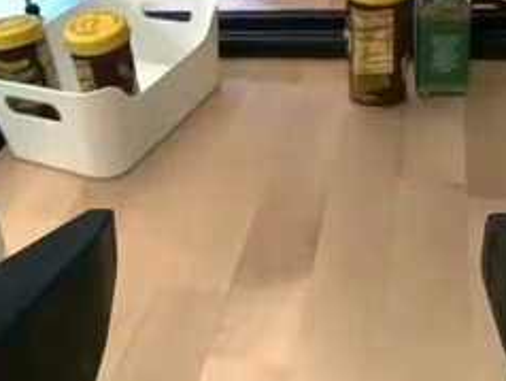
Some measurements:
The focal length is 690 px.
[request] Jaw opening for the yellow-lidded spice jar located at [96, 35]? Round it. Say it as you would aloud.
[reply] four centimetres
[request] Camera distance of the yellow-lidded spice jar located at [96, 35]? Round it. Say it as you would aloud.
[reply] fifty centimetres
